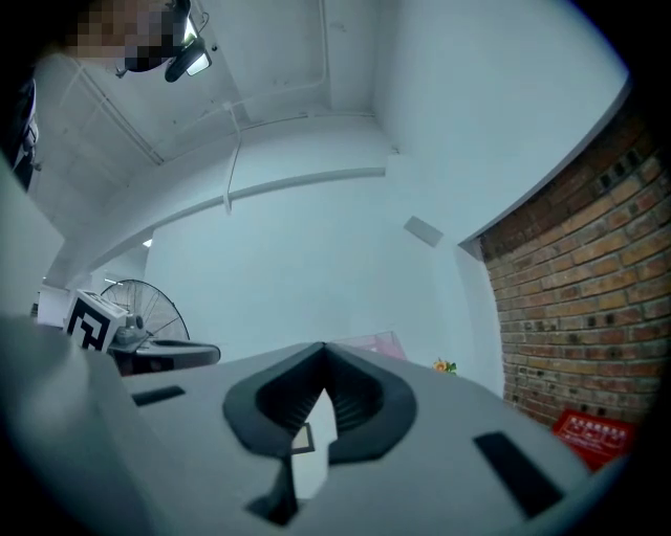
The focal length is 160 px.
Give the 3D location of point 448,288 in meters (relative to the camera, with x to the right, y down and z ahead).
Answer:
(0.642, 0.116, 0.763)

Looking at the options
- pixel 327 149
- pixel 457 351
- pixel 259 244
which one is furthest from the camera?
pixel 327 149

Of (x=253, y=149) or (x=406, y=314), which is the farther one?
(x=253, y=149)

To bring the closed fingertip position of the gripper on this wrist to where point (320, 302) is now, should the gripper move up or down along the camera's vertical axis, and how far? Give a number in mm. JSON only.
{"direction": "down", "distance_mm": 130}

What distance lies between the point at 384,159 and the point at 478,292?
3.481 ft

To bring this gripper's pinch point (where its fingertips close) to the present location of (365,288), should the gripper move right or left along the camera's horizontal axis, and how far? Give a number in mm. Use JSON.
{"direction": "right", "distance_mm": 182}

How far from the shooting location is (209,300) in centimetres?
85.2

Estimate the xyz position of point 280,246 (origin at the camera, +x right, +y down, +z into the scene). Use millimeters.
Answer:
(-314, -127, 923)

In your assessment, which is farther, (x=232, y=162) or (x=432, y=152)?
(x=232, y=162)

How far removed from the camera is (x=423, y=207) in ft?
2.588

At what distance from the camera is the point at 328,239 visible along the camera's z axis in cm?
92.1

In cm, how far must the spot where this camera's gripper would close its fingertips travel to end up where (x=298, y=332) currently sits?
76.3

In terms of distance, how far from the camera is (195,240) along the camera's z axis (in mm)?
979

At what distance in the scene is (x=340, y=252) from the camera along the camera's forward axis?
895 millimetres

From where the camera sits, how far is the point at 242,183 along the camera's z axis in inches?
39.90

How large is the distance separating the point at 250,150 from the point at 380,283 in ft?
5.005

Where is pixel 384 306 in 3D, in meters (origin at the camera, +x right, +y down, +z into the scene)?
(0.273, 0.205, 0.805)

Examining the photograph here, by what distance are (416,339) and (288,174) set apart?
1317mm

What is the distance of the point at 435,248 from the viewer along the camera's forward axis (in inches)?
33.60

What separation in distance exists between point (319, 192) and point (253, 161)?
2.154ft

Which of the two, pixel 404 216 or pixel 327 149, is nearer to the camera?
pixel 404 216

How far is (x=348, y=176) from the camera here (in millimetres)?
1042

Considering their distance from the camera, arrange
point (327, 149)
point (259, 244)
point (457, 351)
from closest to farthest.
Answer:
point (457, 351) < point (259, 244) < point (327, 149)

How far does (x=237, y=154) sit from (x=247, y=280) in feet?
3.866

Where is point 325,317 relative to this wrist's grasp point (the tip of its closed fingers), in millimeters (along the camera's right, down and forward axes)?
(-30, 209, 698)

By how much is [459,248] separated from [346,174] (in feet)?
2.848

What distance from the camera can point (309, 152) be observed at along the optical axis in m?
1.054
